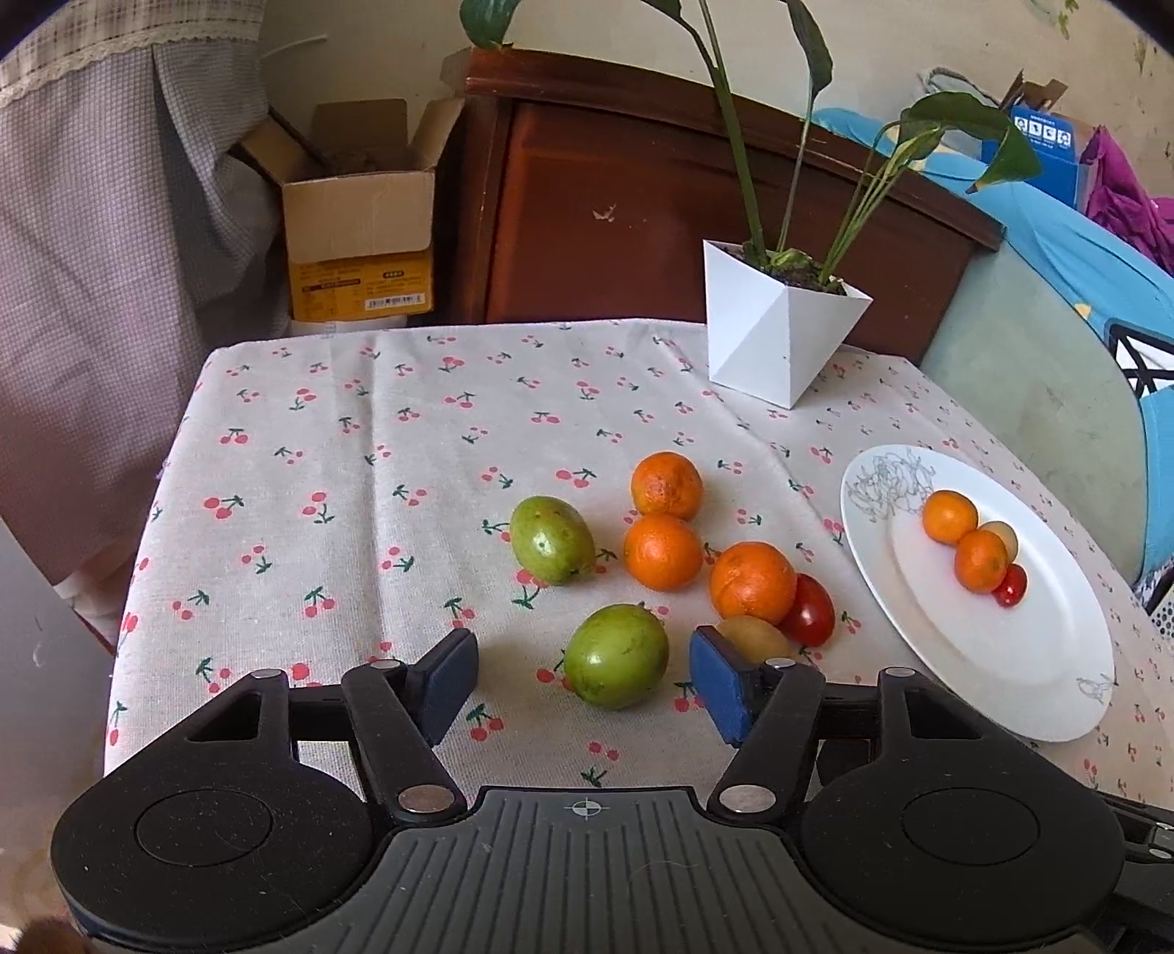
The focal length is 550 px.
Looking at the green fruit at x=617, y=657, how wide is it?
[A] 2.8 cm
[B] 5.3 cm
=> A
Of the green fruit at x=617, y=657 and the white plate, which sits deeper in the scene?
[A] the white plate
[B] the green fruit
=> A
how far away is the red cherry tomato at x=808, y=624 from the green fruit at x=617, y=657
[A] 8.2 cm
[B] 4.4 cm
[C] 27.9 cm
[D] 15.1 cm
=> A
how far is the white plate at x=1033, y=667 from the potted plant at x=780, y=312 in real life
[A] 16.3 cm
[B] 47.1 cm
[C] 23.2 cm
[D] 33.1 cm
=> C
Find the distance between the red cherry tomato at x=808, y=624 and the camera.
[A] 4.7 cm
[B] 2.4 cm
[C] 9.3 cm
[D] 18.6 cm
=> D
